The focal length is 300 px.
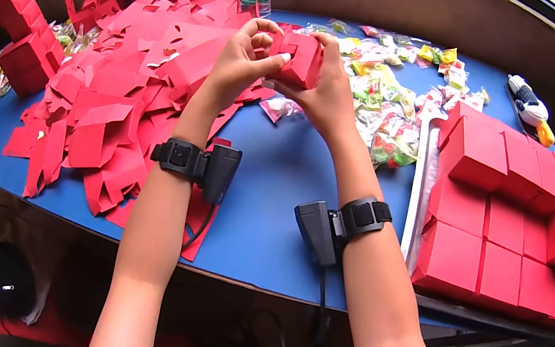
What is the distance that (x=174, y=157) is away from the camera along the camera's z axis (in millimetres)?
306

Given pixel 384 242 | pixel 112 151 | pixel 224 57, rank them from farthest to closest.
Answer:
1. pixel 112 151
2. pixel 224 57
3. pixel 384 242

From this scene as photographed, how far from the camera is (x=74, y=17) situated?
574mm

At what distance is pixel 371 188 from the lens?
0.988ft

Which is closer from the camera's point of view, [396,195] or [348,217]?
[348,217]

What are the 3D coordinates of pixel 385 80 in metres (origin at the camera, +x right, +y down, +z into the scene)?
(0.190, -0.169, 0.490)

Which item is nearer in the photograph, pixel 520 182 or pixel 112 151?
pixel 520 182

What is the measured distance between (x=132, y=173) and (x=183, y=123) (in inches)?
4.83

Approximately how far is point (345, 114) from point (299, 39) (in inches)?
4.41

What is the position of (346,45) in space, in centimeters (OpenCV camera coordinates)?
(13.0, -24.7, 52.3)

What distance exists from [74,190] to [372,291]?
429 mm

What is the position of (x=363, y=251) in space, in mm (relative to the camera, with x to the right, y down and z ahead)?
(85, 76, 279)

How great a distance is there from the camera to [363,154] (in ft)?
1.053

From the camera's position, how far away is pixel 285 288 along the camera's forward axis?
0.312 meters

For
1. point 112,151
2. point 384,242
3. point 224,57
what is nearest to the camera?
point 384,242

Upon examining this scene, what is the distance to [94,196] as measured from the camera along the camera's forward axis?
36.1 cm

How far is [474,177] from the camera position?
0.980ft

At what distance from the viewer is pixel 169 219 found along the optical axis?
309 mm

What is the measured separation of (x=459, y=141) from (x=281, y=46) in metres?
0.248

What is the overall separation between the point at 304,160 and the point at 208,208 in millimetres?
147

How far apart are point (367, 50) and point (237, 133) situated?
28.4 cm

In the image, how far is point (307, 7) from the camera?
2.130 ft

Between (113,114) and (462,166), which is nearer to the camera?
(462,166)
